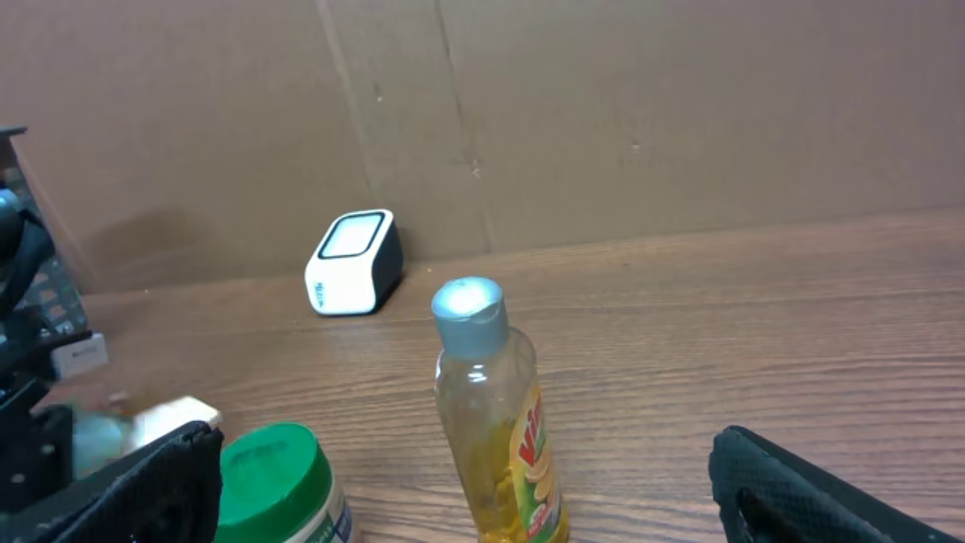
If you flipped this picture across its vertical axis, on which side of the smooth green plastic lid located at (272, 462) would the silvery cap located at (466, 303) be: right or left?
left
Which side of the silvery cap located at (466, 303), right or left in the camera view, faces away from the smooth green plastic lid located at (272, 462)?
right
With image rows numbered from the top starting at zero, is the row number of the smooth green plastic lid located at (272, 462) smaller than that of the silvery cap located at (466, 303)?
no
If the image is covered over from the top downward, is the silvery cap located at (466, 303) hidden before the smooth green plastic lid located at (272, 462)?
yes
